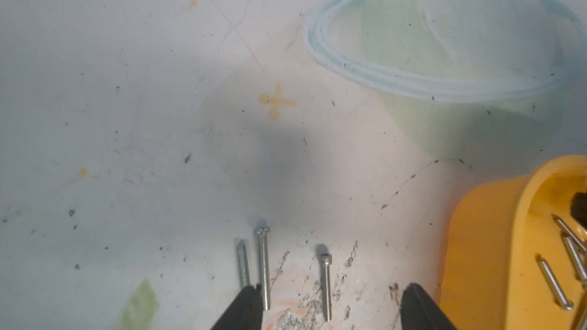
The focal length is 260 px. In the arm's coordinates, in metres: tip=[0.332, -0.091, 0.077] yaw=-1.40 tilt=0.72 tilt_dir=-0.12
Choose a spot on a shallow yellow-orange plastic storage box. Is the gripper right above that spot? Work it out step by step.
Shallow yellow-orange plastic storage box: at (499, 304)
Where the gripper would land: (303, 252)
Offset right in the image ≈ 0.084 m
Offset up in the image ≈ -0.015 m
Image right, in the arm's axes = (cos(yaw), sin(yaw)) = (cos(-1.40), sin(-1.40)) = (0.170, -0.985)
Image up, in the arm's axes = (-sin(yaw), cos(yaw)) = (0.985, 0.170)
Move = offset right × image right + offset up × image up = 0.084 × (0.170, -0.985) + (-0.015) × (0.985, 0.170) = (0.000, -0.085) m
New position = tip + move = (0.332, -0.091) + (0.000, -0.085) = (0.332, -0.176) m
Distance to move = √(0.000² + (-0.085)²) = 0.085 m
Lined up (within 0.02 m)? 0.085 ≥ 0.02, so no
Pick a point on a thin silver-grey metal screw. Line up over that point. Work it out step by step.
Thin silver-grey metal screw: at (561, 299)
Where the gripper would land: (303, 252)
Offset right in the image ≈ 0.189 m
Offset up in the image ≈ -0.037 m
Image right, in the arm's axes = (cos(yaw), sin(yaw)) = (cos(-1.40), sin(-1.40)) = (0.170, -0.985)
Image up, in the arm's axes = (-sin(yaw), cos(yaw)) = (0.985, 0.170)
Move = offset right × image right + offset up × image up = 0.189 × (0.170, -0.985) + (-0.037) × (0.985, 0.170) = (-0.004, -0.192) m
New position = tip + move = (0.332, -0.091) + (-0.004, -0.192) = (0.328, -0.283) m
Distance to move = √((-0.004)² + (-0.192)²) = 0.192 m
Already lined up (within 0.02 m)? 0.192 ≥ 0.02, so no
